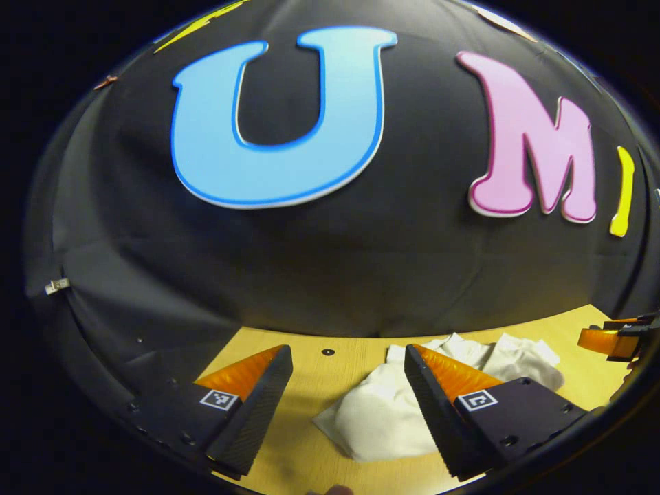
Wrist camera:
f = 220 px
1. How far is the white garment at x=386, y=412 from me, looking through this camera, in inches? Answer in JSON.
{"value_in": 8.3}
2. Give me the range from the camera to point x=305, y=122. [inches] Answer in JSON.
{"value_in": 8.4}
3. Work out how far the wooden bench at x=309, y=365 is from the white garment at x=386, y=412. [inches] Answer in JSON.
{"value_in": 7.5}
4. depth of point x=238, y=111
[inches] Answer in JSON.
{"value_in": 8.2}
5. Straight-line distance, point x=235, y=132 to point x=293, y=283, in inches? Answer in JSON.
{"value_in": 10.3}
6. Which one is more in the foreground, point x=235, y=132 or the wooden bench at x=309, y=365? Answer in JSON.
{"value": "point x=235, y=132"}
